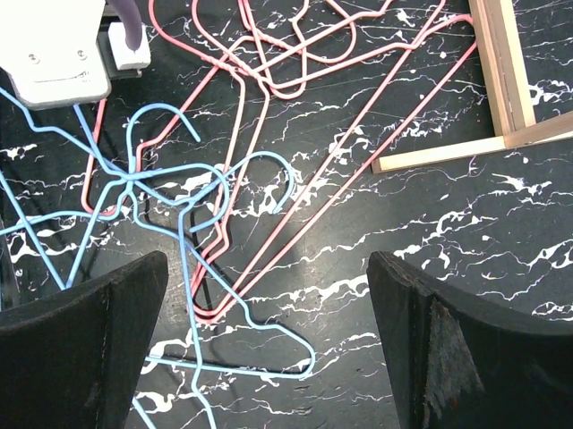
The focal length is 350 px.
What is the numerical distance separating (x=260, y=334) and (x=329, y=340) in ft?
0.22

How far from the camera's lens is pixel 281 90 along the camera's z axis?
337mm

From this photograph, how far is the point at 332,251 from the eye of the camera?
33.9 centimetres

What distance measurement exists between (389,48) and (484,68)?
0.313 feet

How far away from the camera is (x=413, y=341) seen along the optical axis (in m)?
0.10

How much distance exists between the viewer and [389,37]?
34.7 cm

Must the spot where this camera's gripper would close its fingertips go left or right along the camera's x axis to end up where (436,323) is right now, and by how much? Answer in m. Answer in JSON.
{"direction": "right", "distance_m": 0.046}

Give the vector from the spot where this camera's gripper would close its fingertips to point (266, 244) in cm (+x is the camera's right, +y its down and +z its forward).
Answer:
(-1.2, 0.8, 18.4)

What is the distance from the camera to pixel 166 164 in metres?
0.33

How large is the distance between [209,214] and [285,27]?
195 millimetres

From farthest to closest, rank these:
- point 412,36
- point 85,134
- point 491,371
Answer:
point 412,36
point 85,134
point 491,371

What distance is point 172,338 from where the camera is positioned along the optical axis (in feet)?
1.07

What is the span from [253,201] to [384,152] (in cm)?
13.7

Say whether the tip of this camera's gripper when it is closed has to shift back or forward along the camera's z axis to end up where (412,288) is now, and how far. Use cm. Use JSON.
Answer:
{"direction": "back", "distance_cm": 4.7}

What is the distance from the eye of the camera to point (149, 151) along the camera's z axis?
1.074 feet

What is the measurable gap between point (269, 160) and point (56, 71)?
195 millimetres

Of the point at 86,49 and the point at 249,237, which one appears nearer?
the point at 86,49

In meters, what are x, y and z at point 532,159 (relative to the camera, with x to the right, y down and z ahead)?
(0.251, -0.060, 0.357)

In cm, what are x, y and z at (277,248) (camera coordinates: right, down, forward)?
(-1.0, 3.0, 33.5)

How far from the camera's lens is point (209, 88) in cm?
33.2

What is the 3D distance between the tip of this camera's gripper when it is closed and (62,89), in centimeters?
12.7

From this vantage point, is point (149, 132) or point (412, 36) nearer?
point (149, 132)

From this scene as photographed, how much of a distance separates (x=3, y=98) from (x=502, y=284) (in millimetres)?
510

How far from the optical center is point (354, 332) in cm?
34.0

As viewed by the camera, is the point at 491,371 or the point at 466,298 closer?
the point at 491,371

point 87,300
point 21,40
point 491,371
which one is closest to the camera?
point 491,371

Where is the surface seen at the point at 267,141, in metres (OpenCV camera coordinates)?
(-0.019, -0.073, 0.336)
